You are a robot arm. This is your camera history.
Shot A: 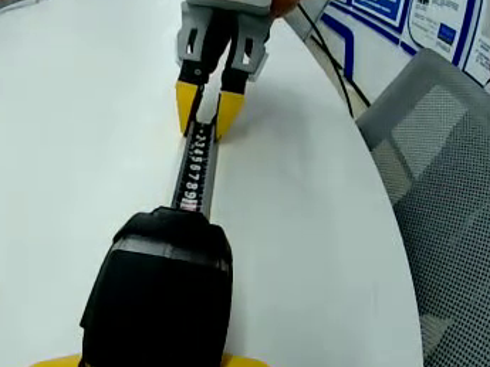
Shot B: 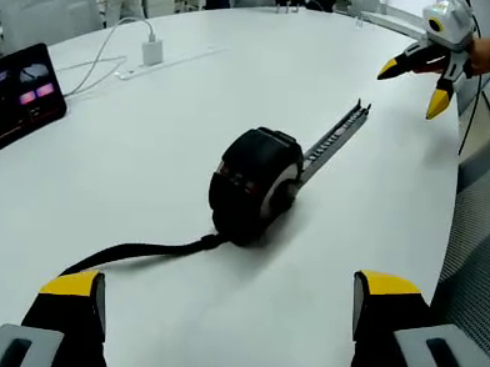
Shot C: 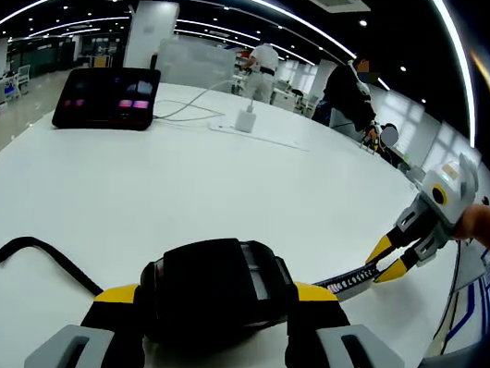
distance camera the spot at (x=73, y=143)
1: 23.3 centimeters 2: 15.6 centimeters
1
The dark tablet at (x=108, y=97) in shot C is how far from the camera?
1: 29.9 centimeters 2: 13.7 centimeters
1
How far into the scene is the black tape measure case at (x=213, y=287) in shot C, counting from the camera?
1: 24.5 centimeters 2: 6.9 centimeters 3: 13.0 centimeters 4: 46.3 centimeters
2
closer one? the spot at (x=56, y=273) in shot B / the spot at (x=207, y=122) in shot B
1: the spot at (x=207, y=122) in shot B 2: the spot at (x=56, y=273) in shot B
2
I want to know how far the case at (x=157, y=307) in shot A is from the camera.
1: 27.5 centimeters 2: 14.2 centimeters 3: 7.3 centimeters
3
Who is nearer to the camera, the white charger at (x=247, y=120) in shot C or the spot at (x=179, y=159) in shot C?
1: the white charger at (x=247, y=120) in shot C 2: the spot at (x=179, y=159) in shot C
2
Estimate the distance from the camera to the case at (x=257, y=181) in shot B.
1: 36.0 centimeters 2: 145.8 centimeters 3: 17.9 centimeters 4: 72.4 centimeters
3
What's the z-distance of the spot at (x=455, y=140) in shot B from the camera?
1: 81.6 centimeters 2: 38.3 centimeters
2
